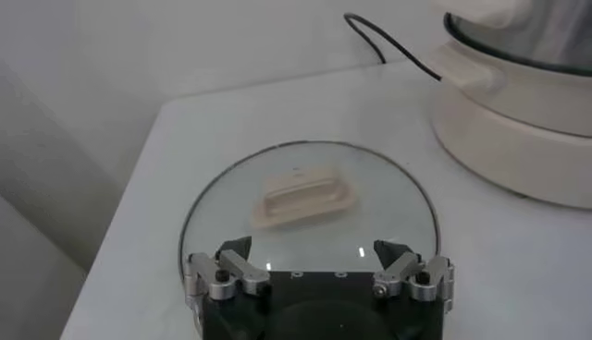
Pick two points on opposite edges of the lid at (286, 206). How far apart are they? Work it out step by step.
Real size ≈ 28.4 cm
Endpoints: (193, 206), (431, 206)
Size in pixels = 431 − 193 = 238 px
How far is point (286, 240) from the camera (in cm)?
32.7
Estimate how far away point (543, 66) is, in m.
0.257
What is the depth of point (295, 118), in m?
0.504
